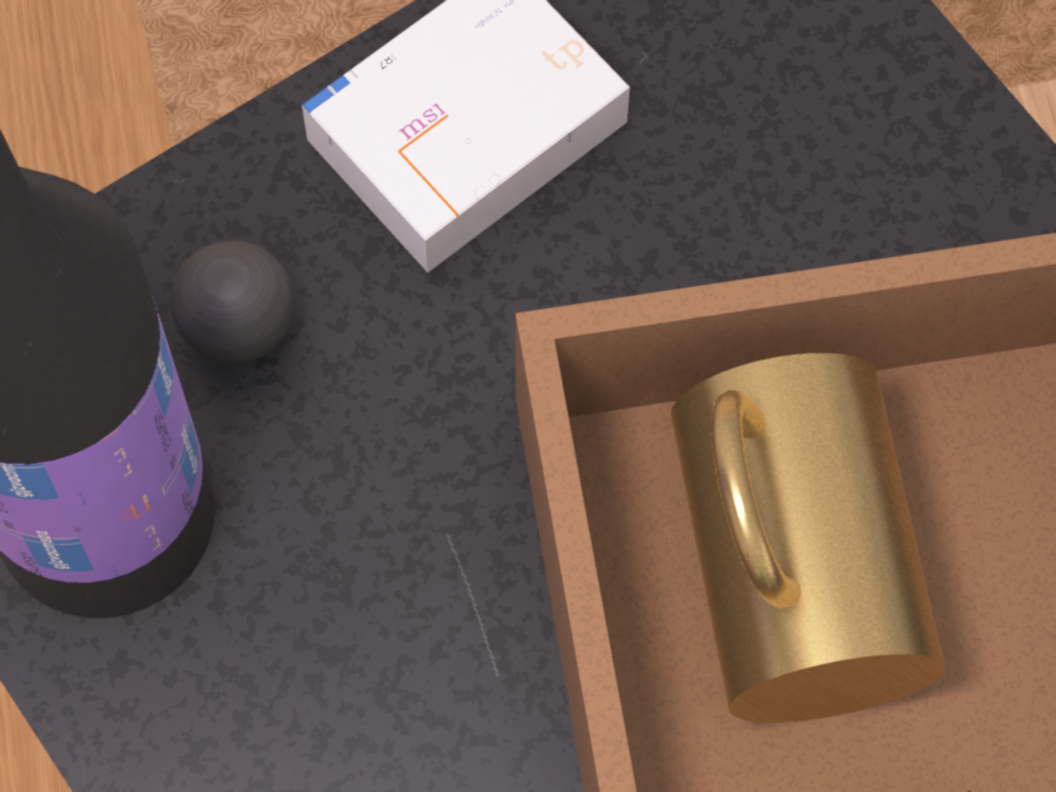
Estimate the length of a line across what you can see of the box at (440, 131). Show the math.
True size ≈ 9.7 cm
Edges: (357, 194), (574, 31)
Size in pixels = √((574 - 357)² + (194 - 31)²) = 271 px
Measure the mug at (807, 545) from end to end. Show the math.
True size ≈ 12.1 cm
Edges: (770, 358), (841, 713)
Size in pixels = √((841 - 770)² + (713 - 358)²) = 362 px
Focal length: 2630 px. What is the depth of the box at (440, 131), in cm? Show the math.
Depth = focal length · true size / size in pixels = 2630 · 9.7 / 271 = 94.1 cm
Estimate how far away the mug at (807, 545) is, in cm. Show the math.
Depth = focal length · true size / size in pixels = 2630 · 12.1 / 362 = 87.9 cm
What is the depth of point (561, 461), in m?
0.835
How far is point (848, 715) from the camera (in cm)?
87.9
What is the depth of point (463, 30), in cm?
94.6
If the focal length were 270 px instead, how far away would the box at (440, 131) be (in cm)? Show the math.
Depth = focal length · true size / size in pixels = 270 · 9.7 / 271 = 9.7 cm
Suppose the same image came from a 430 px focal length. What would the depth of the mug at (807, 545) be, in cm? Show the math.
Depth = focal length · true size / size in pixels = 430 · 12.1 / 362 = 14.4 cm
